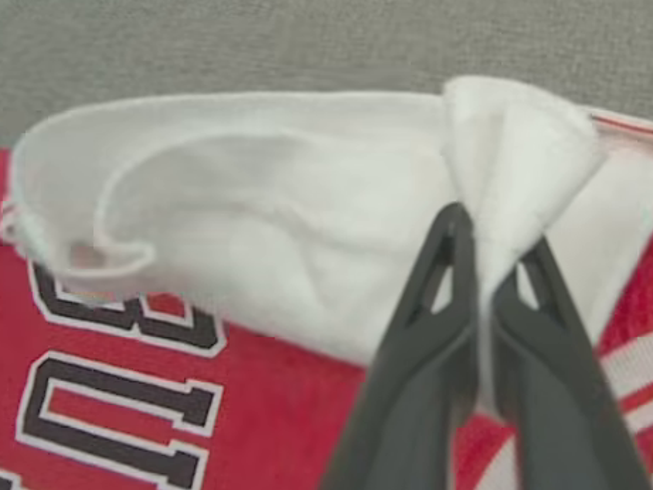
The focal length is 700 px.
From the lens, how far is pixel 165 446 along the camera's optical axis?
19.6 centimetres

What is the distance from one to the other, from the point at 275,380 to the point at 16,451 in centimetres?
7.4

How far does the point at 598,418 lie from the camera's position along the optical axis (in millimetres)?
65

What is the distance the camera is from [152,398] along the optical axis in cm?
20.2

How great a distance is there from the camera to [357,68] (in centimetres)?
23.1

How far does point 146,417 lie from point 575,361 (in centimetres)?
15.1

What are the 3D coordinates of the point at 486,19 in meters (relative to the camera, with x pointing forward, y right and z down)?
(0.225, 0.053, -0.076)

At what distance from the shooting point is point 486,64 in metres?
0.216

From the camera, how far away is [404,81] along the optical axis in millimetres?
223

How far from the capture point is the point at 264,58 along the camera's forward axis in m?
0.245

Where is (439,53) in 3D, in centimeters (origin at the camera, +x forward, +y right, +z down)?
(22.4, 3.7, -6.3)

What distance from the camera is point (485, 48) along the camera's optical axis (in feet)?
0.720

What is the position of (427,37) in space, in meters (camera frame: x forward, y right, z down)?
(0.229, 0.033, -0.070)

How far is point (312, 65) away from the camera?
0.237 m
